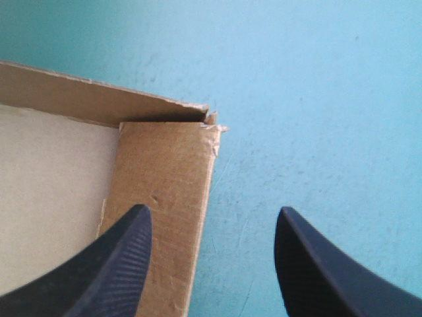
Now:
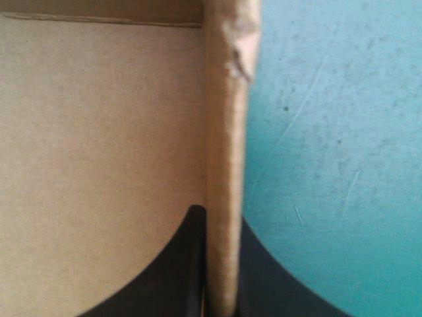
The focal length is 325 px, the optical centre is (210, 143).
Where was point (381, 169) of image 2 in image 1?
[259, 219]
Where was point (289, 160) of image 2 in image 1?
[210, 210]
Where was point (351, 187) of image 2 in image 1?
[244, 229]
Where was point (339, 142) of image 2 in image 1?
[237, 202]
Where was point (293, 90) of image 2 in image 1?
[215, 171]
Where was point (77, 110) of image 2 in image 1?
[91, 171]
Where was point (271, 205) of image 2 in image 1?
hidden
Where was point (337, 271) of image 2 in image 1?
[236, 284]
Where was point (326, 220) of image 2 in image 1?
[230, 249]
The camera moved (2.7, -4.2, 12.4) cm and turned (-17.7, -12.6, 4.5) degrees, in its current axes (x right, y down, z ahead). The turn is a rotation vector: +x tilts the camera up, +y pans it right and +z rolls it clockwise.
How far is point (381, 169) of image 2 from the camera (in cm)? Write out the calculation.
In image 1: (259, 219)
Lens distortion: small
Without the rotation = (259, 219) rotated by (17.7, 12.6, -4.5) degrees = (336, 111)
Parallax in y = 111 − 169 = -58 px
Pixels from centre = 111 − 143 = -32 px
Depth = (focal length × move down − pixels from centre × move ahead) ÷ parallax = (325 × (-4.2) − (-32) × 12.4) ÷ (-58) = (-1365 − (-396.8)) ÷ (-58) = -968.2 ÷ (-58) = 16.7 cm
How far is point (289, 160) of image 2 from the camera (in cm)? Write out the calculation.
In image 1: (210, 210)
Lens distortion: small
Without the rotation = (210, 210) rotated by (17.7, 12.6, -4.5) degrees = (284, 106)
Parallax in y = 106 − 160 = -54 px
Pixels from centre = 106 − 143 = -37 px
Depth = (focal length × move down − pixels from centre × move ahead) ÷ parallax = (325 × (-4.2) − (-37) × 12.4) ÷ (-54) = (-1365 − (-458.8)) ÷ (-54) = -906.2 ÷ (-54) = 16.8 cm
